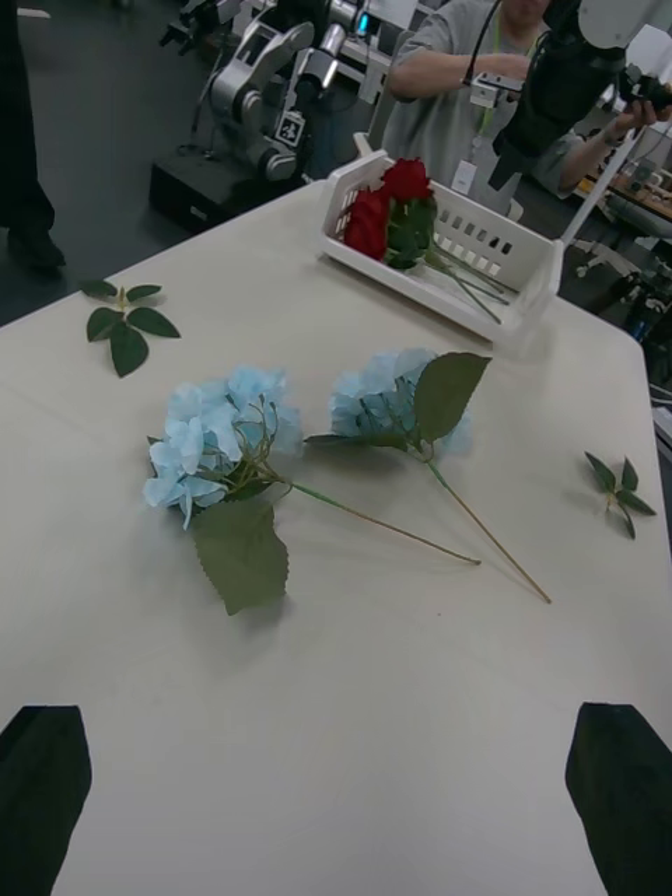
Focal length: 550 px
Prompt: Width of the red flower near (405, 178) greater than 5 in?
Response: No.

